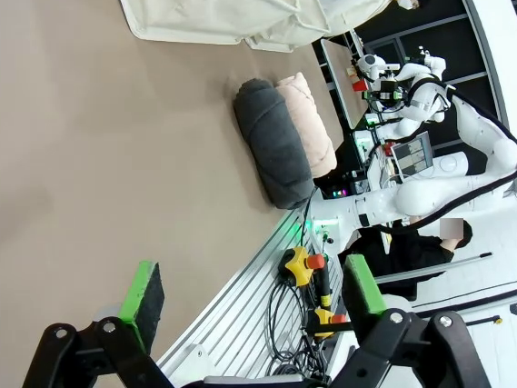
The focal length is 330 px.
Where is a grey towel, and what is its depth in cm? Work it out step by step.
Pixel: (271, 144)
Edges: (251, 152), (298, 133)
Size in the image = sqrt((298 - 251)^2 + (152 - 133)^2) = 51 px
Physical size ≈ 8.0 cm
Depth = focal length * physical size / size in the image = 330 * 8.0 / 51 = 51.8 cm
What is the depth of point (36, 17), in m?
0.235
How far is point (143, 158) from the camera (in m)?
0.323
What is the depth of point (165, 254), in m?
0.319
